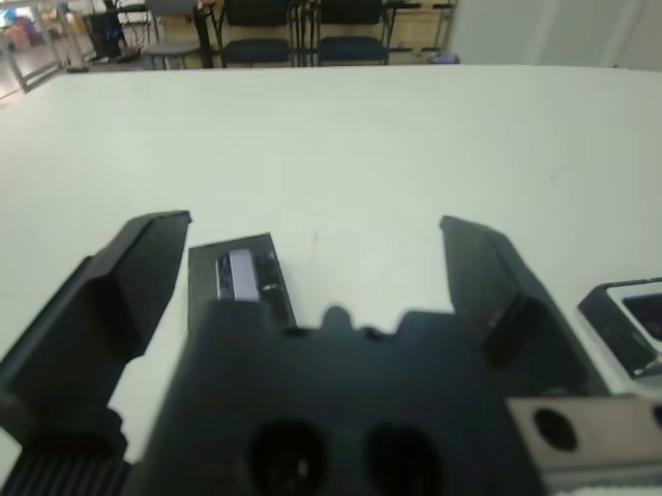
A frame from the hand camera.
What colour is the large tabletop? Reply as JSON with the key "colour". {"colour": "white"}
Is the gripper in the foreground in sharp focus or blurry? The gripper in the foreground looks blurry.
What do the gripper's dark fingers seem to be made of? Probably plastic
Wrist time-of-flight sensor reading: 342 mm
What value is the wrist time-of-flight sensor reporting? 342 mm
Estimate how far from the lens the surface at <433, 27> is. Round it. ~237 cm
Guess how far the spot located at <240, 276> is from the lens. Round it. ~18 cm
